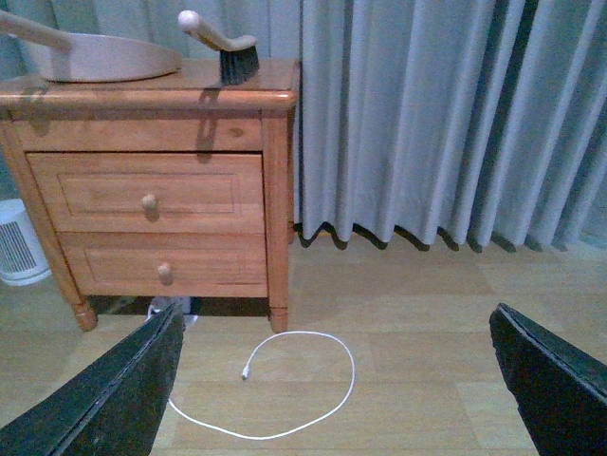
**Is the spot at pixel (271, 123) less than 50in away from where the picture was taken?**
Yes

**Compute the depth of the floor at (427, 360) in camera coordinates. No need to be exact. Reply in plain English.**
Its depth is about 31in.

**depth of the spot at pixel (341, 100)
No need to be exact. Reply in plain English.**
Its depth is about 36in.

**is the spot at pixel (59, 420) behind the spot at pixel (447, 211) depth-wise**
No

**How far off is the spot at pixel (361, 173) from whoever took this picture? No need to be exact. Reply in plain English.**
That's 39in.

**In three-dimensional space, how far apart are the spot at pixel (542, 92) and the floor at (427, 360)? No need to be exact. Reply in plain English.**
roughly 26in

